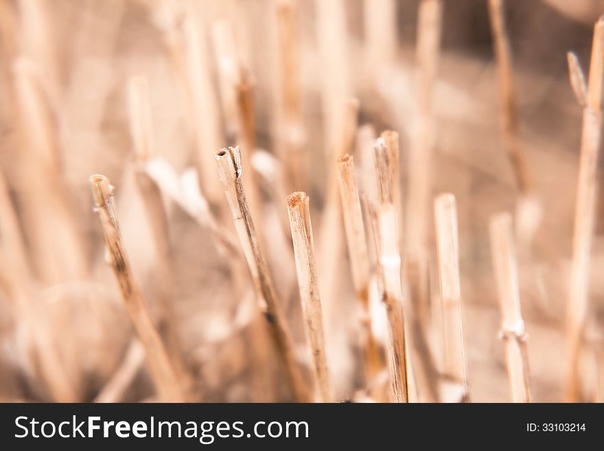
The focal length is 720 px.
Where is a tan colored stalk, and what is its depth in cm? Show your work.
Position in the image: (155, 214)
Edge pixels: (134, 78), (182, 381)
Size in the image = √((182 − 134)² + (381 − 78)²) = 307 px
Physical size ≈ 8.4 cm
Depth = focal length × physical size / size in the image = 720 × 8.4 / 307 = 19.7 cm
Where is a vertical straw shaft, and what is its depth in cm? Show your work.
Position in the image: (391, 276)
Edge pixels: (381, 140), (401, 401)
Size in the image = √((401 − 381)² + (401 − 140)²) = 262 px
Physical size ≈ 5.8 cm
Depth = focal length × physical size / size in the image = 720 × 5.8 / 262 = 15.9 cm
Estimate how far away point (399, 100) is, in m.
0.24
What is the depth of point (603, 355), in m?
0.21
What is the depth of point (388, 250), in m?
0.16
